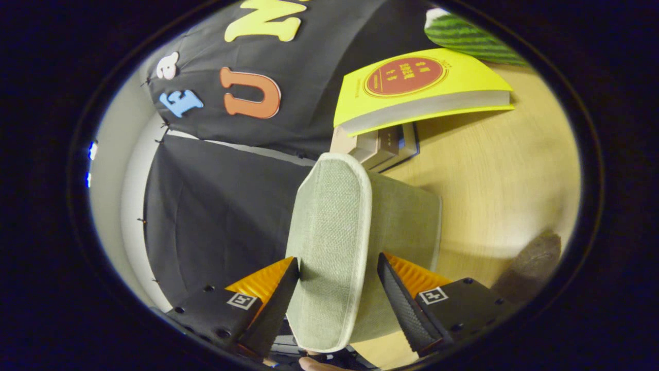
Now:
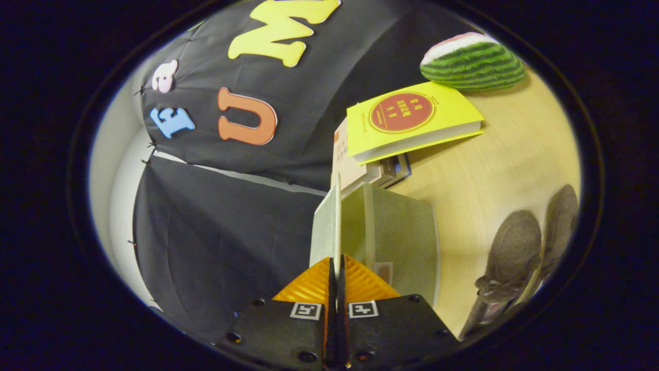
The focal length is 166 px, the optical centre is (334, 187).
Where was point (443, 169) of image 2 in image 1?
[458, 150]
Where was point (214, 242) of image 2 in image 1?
[222, 217]
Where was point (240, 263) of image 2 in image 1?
[245, 237]
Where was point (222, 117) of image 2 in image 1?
[227, 94]
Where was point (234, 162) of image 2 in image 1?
[244, 136]
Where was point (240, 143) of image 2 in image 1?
[247, 117]
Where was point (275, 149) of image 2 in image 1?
[282, 122]
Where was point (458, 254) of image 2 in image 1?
[458, 267]
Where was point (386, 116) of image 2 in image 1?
[384, 79]
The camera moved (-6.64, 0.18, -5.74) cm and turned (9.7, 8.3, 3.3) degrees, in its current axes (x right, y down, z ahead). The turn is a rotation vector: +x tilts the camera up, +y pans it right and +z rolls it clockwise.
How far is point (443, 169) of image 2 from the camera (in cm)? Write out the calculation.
In image 1: (458, 150)
Lens distortion: too large to triangulate
Depth by eye ≈ 28.3 cm
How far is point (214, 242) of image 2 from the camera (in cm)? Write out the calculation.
In image 1: (222, 217)
Lens distortion: too large to triangulate
Depth by eye ≈ 68.1 cm
